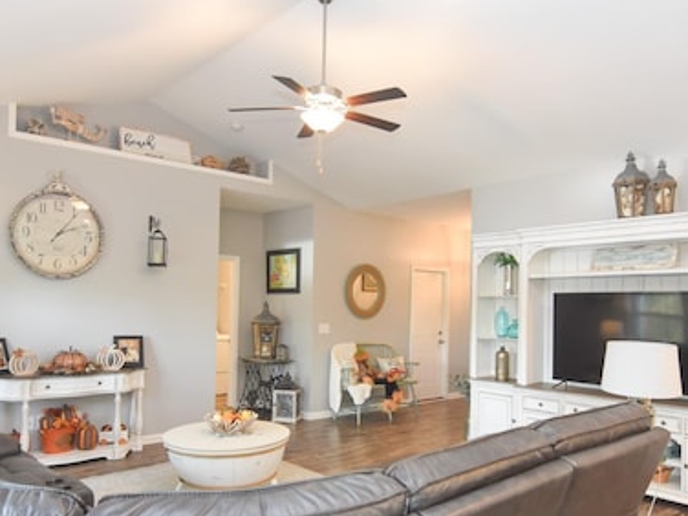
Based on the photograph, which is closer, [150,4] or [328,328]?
[150,4]

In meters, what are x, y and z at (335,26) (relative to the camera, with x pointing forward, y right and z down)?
(3.98, -0.06, -1.56)

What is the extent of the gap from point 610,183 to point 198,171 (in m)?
3.85

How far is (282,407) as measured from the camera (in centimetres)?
650

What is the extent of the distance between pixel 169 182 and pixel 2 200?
1.48m

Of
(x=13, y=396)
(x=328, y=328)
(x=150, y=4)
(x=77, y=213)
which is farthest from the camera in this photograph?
(x=328, y=328)

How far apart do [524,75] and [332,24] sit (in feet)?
4.53

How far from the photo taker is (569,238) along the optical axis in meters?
4.59

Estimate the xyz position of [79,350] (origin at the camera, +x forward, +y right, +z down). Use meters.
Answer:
(4.97, -2.36, 0.83)

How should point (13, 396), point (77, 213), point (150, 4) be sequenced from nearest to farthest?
point (150, 4) < point (13, 396) < point (77, 213)

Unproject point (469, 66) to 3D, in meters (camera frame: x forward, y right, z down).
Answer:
(4.14, 0.88, -1.34)

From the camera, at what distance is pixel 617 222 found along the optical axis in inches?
171

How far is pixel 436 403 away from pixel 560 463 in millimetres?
6091

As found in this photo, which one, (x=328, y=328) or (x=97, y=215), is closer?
(x=97, y=215)

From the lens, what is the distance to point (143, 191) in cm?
547

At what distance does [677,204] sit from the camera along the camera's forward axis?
4453mm

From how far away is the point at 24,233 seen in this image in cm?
474

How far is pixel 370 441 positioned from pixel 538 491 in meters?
4.02

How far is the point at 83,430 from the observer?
465cm

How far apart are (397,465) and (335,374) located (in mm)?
5181

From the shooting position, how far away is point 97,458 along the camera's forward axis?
475 centimetres

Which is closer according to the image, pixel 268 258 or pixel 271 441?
pixel 271 441

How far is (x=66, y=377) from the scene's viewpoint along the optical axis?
179 inches
